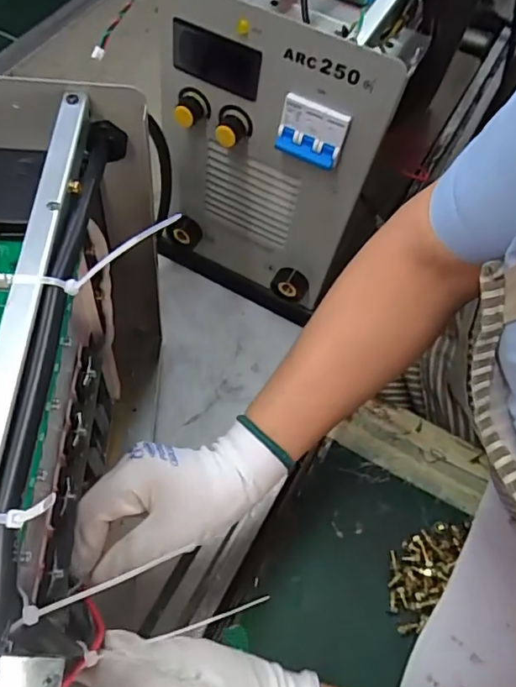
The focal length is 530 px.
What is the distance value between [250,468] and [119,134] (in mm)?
237

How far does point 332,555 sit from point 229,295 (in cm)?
30.3

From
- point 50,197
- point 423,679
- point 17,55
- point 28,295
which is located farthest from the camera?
point 17,55

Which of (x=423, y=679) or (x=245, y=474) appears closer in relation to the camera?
(x=245, y=474)

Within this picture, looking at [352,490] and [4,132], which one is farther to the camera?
[352,490]

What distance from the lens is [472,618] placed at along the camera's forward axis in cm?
46.6

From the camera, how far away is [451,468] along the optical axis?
549 mm

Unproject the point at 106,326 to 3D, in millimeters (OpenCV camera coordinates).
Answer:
(-121, -14, 416)

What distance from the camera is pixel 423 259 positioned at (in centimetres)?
35.6

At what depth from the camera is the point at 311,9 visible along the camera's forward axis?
499mm

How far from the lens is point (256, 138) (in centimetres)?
45.9

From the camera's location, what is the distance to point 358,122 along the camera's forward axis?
0.409 meters

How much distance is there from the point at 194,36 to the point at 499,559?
0.514 m

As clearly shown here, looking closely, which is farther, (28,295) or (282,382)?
(282,382)

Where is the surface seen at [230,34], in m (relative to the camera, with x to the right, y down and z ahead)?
(-0.021, -0.229, 0.393)

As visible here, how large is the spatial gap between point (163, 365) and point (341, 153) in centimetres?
28.2

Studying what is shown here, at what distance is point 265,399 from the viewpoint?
379 millimetres

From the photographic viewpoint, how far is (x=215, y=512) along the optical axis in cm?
35.0

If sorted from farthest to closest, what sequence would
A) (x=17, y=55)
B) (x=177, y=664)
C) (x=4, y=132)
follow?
(x=17, y=55), (x=4, y=132), (x=177, y=664)

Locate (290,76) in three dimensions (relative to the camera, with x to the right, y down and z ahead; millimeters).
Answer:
(23, -201, 403)

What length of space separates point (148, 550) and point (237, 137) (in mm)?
341

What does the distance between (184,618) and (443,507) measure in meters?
0.262

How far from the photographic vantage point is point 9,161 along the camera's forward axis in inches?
13.96
